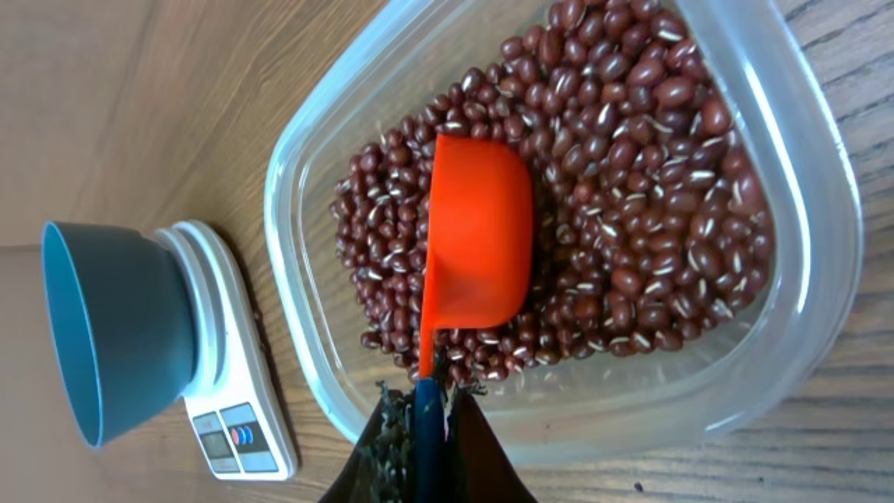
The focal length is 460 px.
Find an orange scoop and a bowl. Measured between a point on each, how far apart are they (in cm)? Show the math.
Orange scoop: pixel (482, 197), depth ≈ 12.1 cm
Bowl: pixel (604, 405), depth ≈ 10.6 cm
Difference in the image plane ≈ 5.7 cm
Depth difference = 12.1 − 10.6 = 1.5 cm
Total distance = √(difference in the image plane² + depth difference²) = √(5.7² + 1.5²) = 5.9 cm
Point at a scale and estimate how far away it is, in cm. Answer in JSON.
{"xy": [233, 411], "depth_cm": 34.9}
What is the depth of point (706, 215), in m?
0.102
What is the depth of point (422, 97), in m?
0.142
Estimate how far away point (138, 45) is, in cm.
46.0
